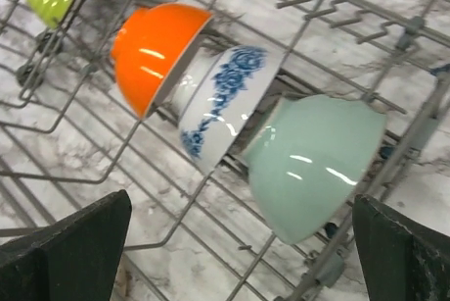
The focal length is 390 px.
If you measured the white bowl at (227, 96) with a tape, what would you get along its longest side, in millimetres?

94 mm

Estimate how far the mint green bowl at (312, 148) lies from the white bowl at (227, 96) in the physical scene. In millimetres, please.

73 mm

